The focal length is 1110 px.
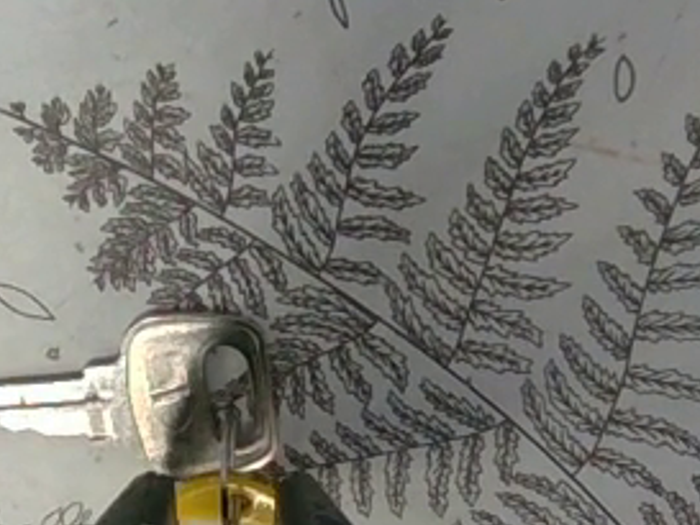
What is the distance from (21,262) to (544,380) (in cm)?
7.1

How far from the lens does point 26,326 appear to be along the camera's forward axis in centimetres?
14.7

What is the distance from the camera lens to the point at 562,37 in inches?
5.34

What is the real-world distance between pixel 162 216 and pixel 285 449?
0.123 ft

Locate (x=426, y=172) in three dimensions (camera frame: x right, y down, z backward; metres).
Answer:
(0.009, -0.011, -0.141)

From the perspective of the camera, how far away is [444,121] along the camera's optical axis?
0.139 meters

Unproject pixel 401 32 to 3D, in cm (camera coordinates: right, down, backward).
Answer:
(0.6, -2.7, -13.5)

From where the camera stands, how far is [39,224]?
14.2 cm

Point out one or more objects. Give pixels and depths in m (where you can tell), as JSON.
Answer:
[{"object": "small ring", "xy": [224, 475]}, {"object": "silver key", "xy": [88, 398], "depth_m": 0.151}]

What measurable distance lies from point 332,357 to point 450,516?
0.099 feet

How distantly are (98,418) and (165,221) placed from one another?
31 mm

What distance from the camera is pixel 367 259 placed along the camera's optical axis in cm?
14.5

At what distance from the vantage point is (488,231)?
14.4 cm

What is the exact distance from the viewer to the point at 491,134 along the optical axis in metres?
0.140

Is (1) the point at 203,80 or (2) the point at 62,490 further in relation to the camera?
(2) the point at 62,490

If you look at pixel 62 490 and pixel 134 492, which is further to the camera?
pixel 62 490

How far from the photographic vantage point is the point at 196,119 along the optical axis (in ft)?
0.453

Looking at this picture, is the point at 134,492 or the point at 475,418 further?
the point at 475,418
